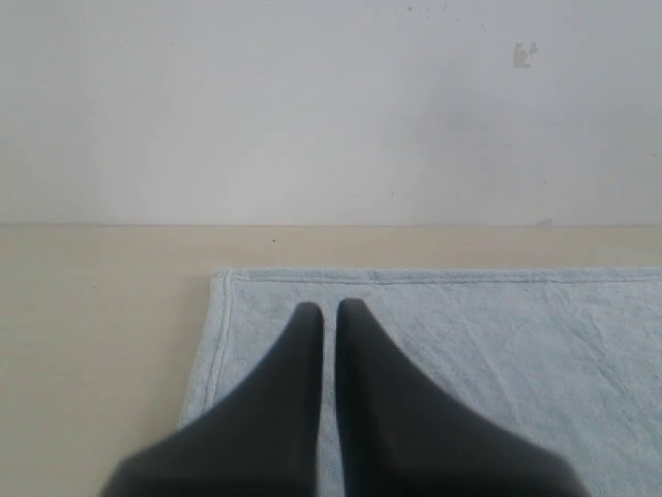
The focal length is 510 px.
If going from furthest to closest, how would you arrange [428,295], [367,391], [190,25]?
[190,25], [428,295], [367,391]

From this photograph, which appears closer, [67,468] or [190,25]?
[67,468]

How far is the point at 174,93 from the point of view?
621 mm

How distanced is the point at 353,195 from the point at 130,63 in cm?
31.8

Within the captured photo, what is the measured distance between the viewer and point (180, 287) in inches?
21.57

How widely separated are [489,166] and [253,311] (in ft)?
1.25

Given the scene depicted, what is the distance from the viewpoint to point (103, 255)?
24.00 inches

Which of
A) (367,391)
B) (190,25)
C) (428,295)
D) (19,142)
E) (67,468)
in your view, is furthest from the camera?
(19,142)

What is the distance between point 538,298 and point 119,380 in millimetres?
417

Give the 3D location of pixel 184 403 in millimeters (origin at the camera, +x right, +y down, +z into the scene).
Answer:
(-111, 136, 394)

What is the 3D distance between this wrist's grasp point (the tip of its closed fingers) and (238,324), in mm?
380

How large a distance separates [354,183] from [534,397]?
1.185 feet

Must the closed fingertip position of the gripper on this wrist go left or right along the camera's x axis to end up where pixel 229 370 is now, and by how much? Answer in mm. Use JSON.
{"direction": "left", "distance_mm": 85}

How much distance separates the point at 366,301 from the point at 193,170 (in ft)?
0.97

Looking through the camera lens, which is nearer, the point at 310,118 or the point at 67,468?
the point at 67,468

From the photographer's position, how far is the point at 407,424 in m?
0.07

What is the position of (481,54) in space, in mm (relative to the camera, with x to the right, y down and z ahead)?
(186, -209, 627)

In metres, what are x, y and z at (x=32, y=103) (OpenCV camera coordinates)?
(-0.354, -0.146, 0.615)

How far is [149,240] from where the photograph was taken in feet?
2.14

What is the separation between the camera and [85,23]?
1.909 feet

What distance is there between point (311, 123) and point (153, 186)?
8.82 inches

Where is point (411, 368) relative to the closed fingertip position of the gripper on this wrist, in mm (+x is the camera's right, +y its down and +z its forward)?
(12, -8, -35)

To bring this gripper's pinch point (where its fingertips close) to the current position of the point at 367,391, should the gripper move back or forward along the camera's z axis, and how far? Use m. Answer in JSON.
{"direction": "back", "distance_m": 0.043}

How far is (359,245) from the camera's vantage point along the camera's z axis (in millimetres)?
654

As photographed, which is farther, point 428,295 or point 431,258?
point 431,258

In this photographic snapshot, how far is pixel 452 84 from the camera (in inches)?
25.19

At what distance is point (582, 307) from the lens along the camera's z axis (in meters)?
0.53
